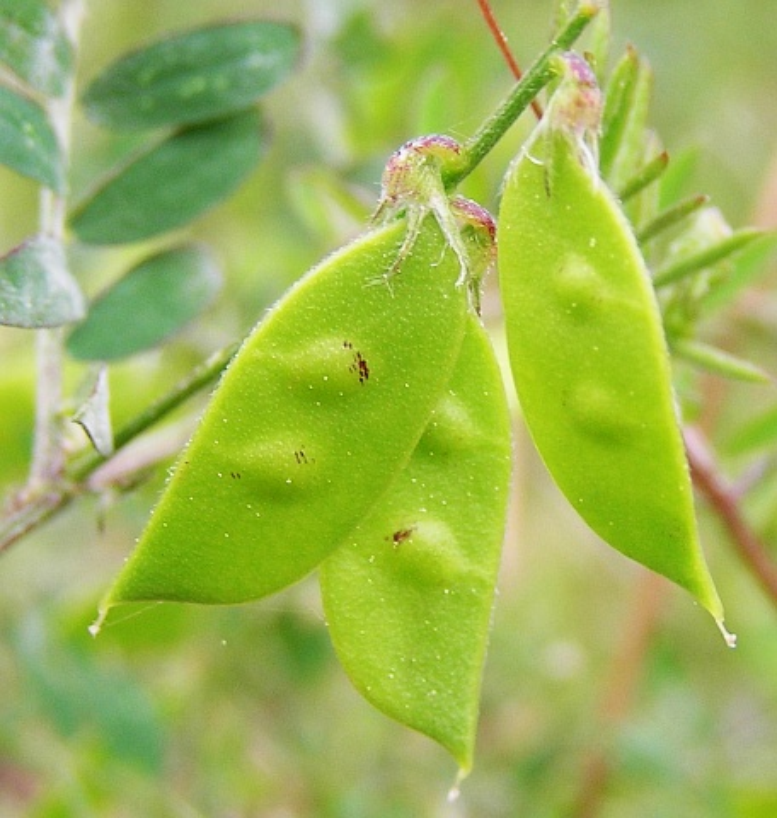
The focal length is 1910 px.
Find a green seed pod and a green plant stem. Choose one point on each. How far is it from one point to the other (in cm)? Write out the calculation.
Green seed pod: at (595, 350), depth ≈ 8.4 cm
Green plant stem: at (155, 411), depth ≈ 9.8 cm
Difference across the image ≈ 2.1 cm
Depth difference = 9.8 - 8.4 = 1.4 cm
Total distance = sqrt(difference across the image^2 + depth difference^2) = sqrt(2.1^2 + 1.4^2) = 2.5 cm
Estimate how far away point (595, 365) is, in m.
0.084
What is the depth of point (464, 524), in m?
0.089
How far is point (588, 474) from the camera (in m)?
0.086
